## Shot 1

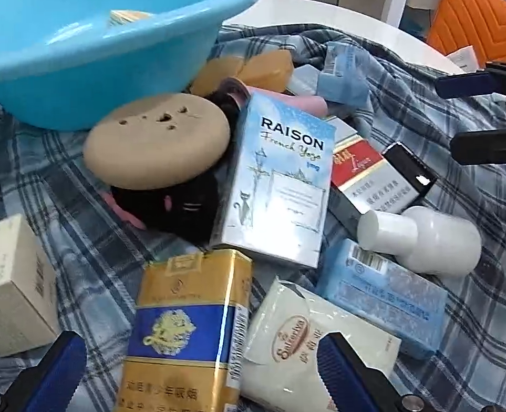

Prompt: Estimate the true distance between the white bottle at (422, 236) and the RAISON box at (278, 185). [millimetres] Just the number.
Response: 88

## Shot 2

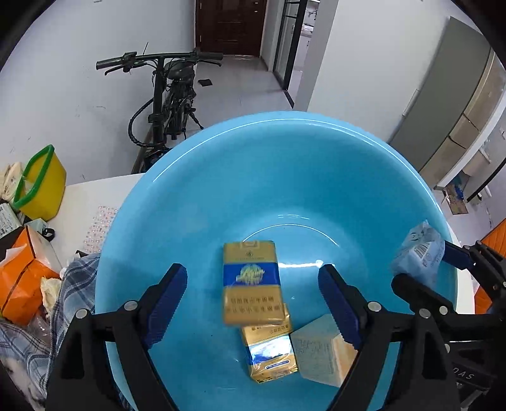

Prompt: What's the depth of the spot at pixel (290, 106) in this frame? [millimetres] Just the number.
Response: 1847

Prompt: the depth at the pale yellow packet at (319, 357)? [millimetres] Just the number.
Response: 130

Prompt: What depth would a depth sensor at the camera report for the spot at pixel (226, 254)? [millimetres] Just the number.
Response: 188

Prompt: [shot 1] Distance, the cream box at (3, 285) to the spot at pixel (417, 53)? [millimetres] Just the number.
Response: 613

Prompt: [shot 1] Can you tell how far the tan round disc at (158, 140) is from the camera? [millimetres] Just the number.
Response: 158

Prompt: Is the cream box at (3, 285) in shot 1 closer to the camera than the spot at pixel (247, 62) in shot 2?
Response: Yes

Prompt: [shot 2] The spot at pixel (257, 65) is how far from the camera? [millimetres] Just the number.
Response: 2545

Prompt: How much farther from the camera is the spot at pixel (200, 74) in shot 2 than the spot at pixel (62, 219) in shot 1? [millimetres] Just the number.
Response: 1993

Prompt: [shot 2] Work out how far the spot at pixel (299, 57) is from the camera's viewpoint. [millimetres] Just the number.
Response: 1847

